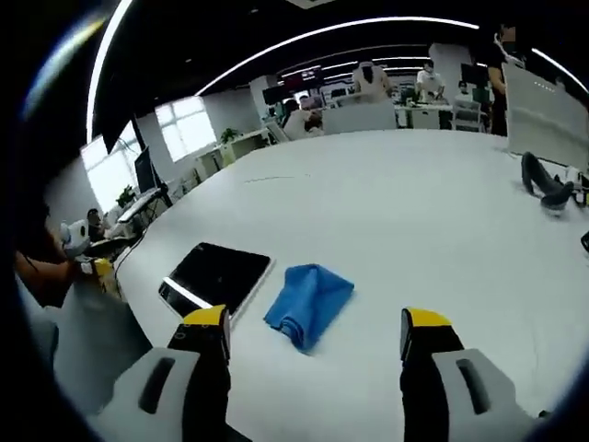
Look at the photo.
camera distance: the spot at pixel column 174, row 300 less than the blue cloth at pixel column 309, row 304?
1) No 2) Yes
1) No
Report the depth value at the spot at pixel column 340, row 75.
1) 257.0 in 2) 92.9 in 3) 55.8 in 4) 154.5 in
4) 154.5 in
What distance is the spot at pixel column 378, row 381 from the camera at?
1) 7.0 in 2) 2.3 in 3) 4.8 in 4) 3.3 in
3) 4.8 in
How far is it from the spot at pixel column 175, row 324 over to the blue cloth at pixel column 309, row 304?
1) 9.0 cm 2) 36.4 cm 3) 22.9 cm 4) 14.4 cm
3) 22.9 cm
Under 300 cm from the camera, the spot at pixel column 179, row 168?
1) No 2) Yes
1) No
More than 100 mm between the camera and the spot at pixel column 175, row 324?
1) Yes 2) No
1) Yes
